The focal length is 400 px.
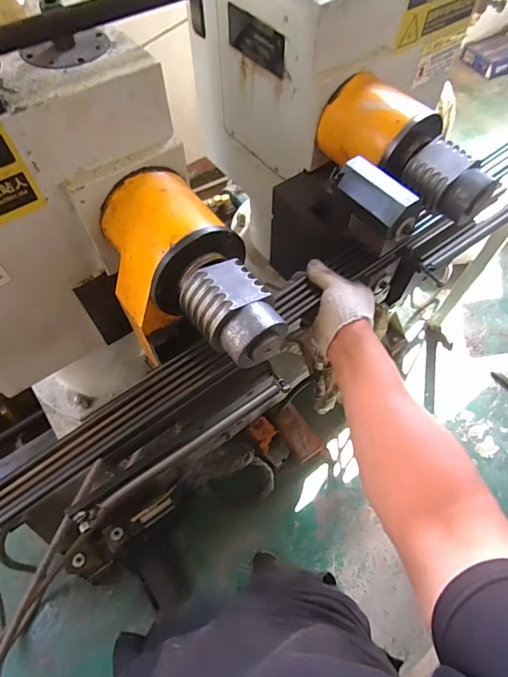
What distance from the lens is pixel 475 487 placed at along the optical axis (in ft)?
1.213

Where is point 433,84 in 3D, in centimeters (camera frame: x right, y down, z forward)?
(34.2, -48.3, 76.2)

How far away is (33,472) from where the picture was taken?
451 millimetres

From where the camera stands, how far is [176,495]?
123.3cm

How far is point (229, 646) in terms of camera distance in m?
0.313

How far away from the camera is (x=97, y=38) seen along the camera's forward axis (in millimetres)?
447

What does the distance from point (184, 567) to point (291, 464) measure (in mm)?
494

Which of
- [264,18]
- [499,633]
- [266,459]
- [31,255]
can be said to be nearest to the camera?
[499,633]

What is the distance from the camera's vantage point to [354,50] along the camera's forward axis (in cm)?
57.2

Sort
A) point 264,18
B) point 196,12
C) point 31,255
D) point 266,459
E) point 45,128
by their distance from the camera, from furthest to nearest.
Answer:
point 266,459 > point 196,12 > point 264,18 > point 31,255 > point 45,128

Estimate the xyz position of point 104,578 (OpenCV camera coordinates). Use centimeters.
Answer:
(-47.8, 76.7, 128.0)

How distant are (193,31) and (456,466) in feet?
2.704

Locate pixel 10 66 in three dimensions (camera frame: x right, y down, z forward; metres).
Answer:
(-0.254, -0.285, 0.419)

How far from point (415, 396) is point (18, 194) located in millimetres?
1723

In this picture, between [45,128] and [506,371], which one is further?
[506,371]

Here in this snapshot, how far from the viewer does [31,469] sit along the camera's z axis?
452mm

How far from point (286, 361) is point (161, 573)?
2.738 ft

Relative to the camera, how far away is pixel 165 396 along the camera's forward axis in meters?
0.507

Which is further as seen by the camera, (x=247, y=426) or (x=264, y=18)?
(x=247, y=426)

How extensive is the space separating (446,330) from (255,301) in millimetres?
1676

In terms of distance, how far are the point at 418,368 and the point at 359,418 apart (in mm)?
1509

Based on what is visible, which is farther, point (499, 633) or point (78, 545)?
point (78, 545)

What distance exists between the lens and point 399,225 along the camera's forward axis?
52.3cm
